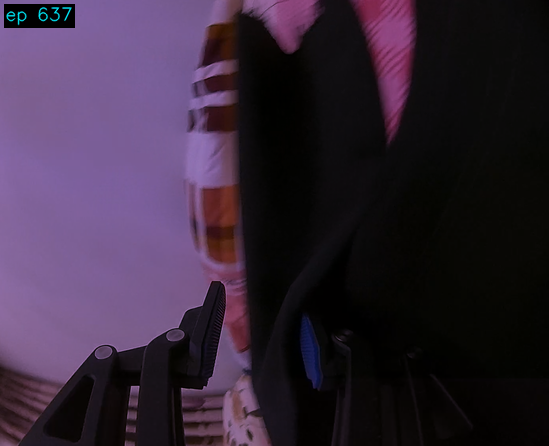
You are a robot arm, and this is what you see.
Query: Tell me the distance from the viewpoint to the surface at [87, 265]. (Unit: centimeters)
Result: 60
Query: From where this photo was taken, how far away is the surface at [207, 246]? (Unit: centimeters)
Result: 51
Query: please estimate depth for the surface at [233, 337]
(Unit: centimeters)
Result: 69
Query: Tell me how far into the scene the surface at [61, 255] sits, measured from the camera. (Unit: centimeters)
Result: 56
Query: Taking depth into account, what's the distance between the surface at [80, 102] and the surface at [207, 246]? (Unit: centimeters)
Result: 49
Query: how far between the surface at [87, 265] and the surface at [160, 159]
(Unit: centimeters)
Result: 44
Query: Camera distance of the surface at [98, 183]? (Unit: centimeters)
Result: 51
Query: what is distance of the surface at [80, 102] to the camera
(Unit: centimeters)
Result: 39
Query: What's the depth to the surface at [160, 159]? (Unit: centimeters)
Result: 53
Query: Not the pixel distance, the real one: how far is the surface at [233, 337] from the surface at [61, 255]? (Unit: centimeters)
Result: 63
